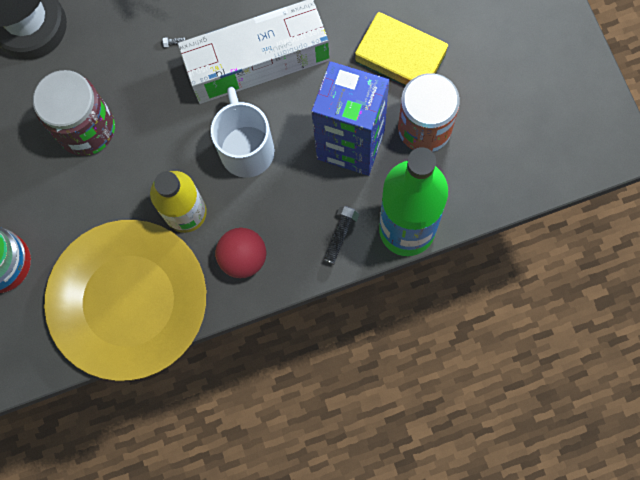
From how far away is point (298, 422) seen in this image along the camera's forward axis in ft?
6.56

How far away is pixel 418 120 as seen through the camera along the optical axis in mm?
1266

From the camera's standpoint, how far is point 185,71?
141.1 cm

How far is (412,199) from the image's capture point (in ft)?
3.69

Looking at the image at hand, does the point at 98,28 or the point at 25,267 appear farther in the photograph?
the point at 98,28

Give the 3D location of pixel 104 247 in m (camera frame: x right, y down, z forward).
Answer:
(-0.290, 0.010, 1.345)

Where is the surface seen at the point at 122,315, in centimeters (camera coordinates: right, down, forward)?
(-26.3, 10.0, 133.0)

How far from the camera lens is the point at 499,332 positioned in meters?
2.03

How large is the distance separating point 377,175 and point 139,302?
0.36m

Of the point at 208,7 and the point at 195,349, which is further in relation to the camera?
the point at 195,349

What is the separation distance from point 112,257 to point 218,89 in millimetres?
271

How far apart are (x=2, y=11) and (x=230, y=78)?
304mm

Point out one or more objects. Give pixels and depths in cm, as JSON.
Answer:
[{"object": "can", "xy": [428, 111], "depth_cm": 126.9}]

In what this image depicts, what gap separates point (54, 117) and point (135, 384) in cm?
88.0

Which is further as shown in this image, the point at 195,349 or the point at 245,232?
the point at 195,349

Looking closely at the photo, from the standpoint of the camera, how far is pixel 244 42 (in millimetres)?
1343

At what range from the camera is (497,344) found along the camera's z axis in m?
2.02

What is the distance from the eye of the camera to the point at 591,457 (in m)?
1.97
